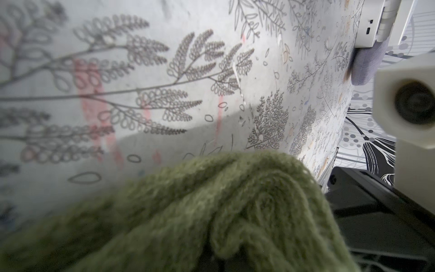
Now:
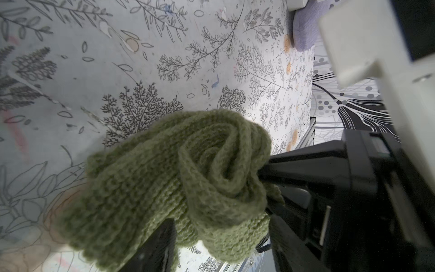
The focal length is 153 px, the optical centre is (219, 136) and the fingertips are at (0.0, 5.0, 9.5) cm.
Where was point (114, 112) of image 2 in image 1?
[261, 112]
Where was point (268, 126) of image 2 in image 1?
[317, 148]
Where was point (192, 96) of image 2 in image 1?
[294, 109]
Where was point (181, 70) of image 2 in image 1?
[297, 84]
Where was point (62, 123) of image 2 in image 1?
[238, 115]
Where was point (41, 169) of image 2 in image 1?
[218, 152]
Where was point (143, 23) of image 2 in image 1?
[295, 40]
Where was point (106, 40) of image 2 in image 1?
[277, 49]
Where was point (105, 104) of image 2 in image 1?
[259, 104]
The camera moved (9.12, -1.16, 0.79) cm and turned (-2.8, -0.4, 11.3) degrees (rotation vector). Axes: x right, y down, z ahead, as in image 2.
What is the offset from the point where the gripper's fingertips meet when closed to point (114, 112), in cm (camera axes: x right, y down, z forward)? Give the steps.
Same point in image 1: (261, 112)
Lens distortion: small
Without the rotation = (261, 112) rotated by (2.8, 0.4, -11.3) degrees = (256, 96)
Parallax in x = 256 - 114 = 142 px
Pixels from centre = 256 - 219 = 37 px
Depth = (focal length · move right - pixels from centre · move ahead) / parallax = (153 · 9.12 - 37 · 0.79) / 142 = (1395.36 - 29.23) / 142 = 1366.13 / 142 = 9.6 cm
Right of the camera = (x - centre x) · depth / focal length = (114 - 219) · 9.6 / 153 = -6.6 cm
Down from the camera = (y - centre y) · depth / focal length = (112 - 136) · 9.6 / 153 = -1.5 cm
Offset = (right, down, depth) - fingertips = (-6.6, -1.5, 9.6) - (0.0, 5.0, 9.5) = (-6.6, -6.5, 0.1) cm
Would closing now pinch that exact spot? no
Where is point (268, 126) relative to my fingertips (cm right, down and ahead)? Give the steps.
Same point in image 1: (317, 148)
Lens distortion: small
Without the rotation = (317, 148) rotated by (2.8, 0.4, -11.3) degrees = (318, 121)
Parallax in x = 318 - 268 = 50 px
Pixels from centre = 318 - 219 = 99 px
Depth = (focal length · move right - pixels from centre · move ahead) / parallax = (153 · 9.12 - 99 · 0.79) / 50 = (1395.36 - 78.21) / 50 = 1317.15 / 50 = 26.3 cm
Right of the camera = (x - centre x) · depth / focal length = (268 - 219) · 26.3 / 153 = 8.4 cm
Down from the camera = (y - centre y) · depth / focal length = (126 - 136) · 26.3 / 153 = -1.7 cm
Offset = (right, down, depth) - fingertips = (8.4, -1.7, 26.3) - (0.0, 5.0, 9.5) = (8.4, -6.7, 16.8) cm
Would closing now pinch that exact spot? no
